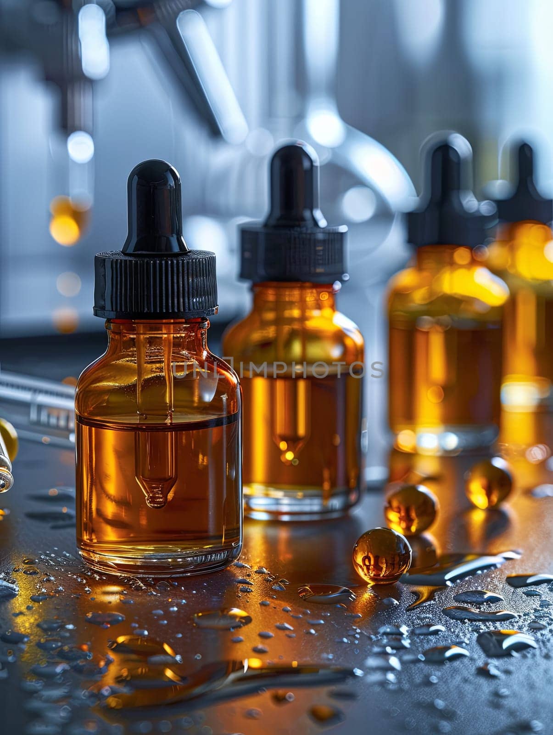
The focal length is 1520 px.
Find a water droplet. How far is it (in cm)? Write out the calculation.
Location: (457, 568)
Opposite edges: (402, 581), (519, 552)
Size in pixels = √((519 − 402)² + (581 − 552)²) = 121 px
Actual size ≈ 2.5 cm
Depth = focal length × actual size ÷ size in pixels = 1520 × 2.5 ÷ 121 = 31.4 cm
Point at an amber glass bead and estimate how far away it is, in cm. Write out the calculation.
Location: (381, 556)
Opposite edges: (353, 564), (410, 547)
Size in pixels = √((410 − 353)² + (564 − 547)²) = 59 px
Actual size ≈ 1.2 cm
Depth = focal length × actual size ÷ size in pixels = 1520 × 1.2 ÷ 59 = 30.9 cm
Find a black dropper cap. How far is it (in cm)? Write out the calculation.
Location: (154, 257)
Opposite edges: (154, 160), (154, 318)
Size in pixels = 318 − 160 = 158 px
Actual size ≈ 3.0 cm
Depth = focal length × actual size ÷ size in pixels = 1520 × 3.0 ÷ 158 = 28.9 cm
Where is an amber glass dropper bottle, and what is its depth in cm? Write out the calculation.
Location: (158, 404)
Opposite edges: (152, 160), (161, 575)
Size in pixels = √((161 − 152)² + (575 − 160)²) = 415 px
Actual size ≈ 8.1 cm
Depth = focal length × actual size ÷ size in pixels = 1520 × 8.1 ÷ 415 = 29.7 cm
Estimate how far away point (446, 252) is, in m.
0.398
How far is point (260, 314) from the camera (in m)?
0.345
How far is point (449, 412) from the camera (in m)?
0.395
